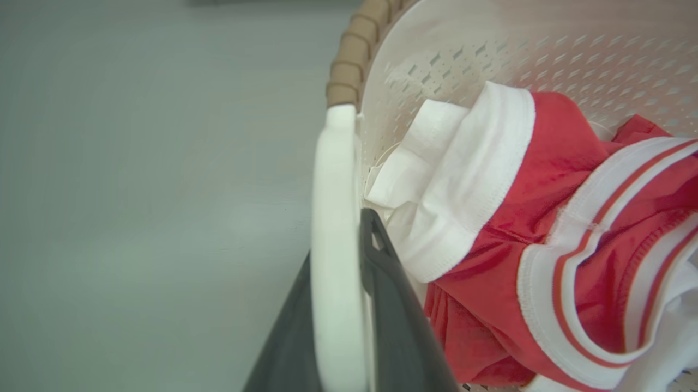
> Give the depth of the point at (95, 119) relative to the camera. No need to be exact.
About 0.37 metres
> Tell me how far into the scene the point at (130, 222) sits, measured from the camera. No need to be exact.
About 0.35 metres
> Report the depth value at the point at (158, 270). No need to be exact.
About 0.34 metres
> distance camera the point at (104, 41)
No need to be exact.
About 0.37 metres
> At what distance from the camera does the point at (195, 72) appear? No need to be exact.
About 0.39 metres
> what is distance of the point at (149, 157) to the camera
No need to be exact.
About 0.37 metres
